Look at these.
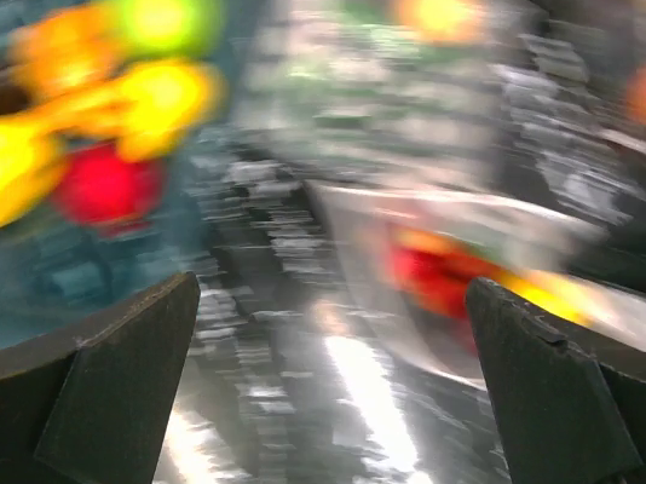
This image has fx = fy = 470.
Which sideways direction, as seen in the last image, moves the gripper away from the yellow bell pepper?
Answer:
Right.
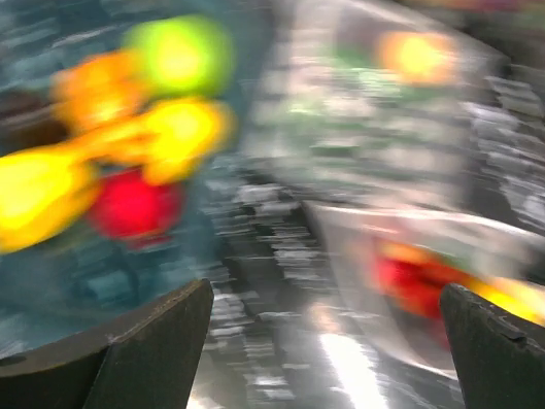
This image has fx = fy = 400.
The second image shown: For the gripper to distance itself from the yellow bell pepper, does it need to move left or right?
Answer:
Right.
